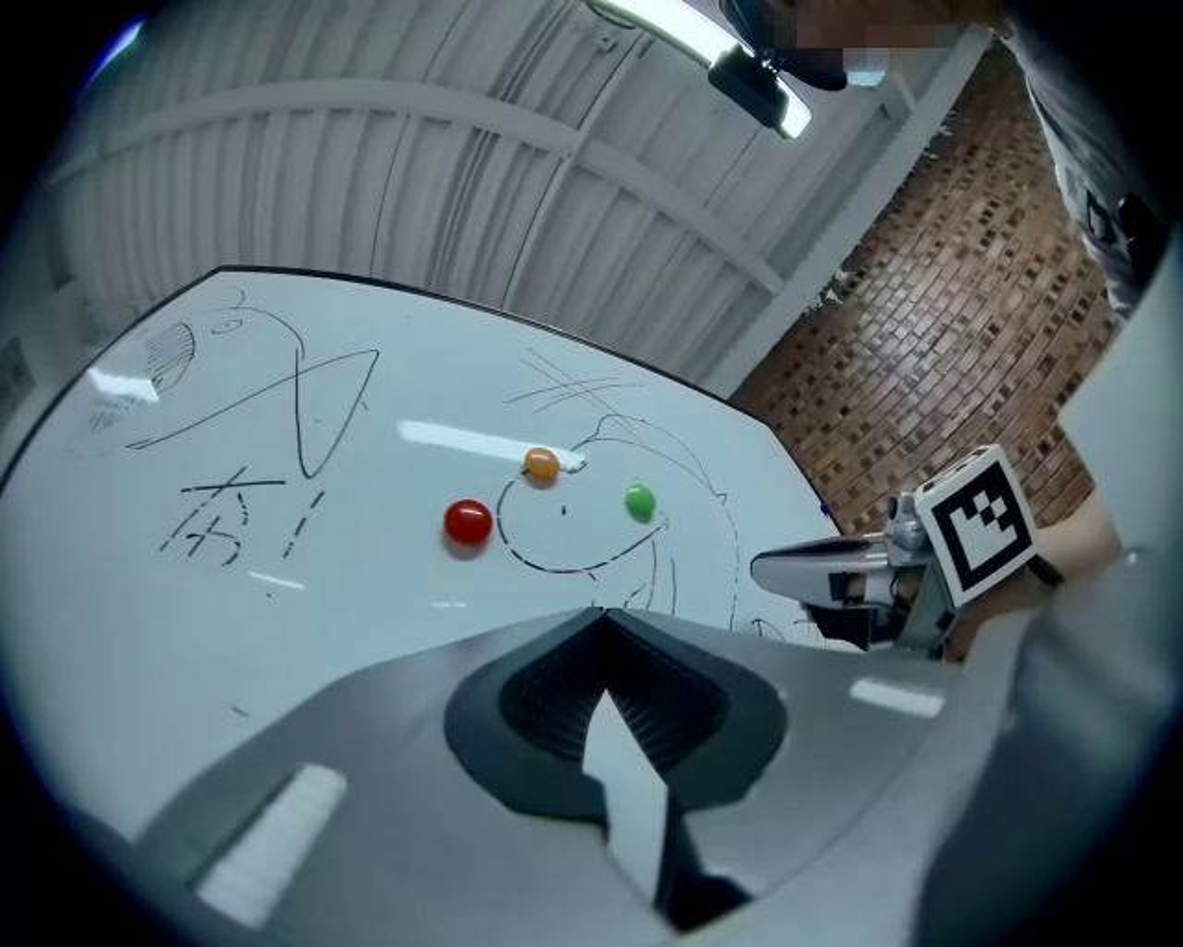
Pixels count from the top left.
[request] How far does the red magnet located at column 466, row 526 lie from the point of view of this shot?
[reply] 153 mm
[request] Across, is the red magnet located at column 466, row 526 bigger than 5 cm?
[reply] No
